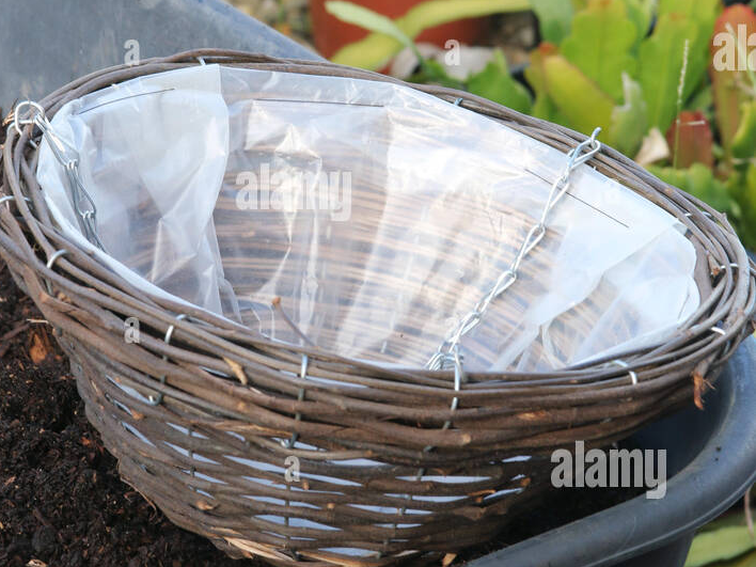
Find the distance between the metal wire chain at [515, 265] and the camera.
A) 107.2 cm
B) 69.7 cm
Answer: A
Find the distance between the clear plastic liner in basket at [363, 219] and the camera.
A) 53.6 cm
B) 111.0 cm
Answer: B
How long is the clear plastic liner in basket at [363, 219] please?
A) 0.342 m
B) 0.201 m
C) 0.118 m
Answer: A
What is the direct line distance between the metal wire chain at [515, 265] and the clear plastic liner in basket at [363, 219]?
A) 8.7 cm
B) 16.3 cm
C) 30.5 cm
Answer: A
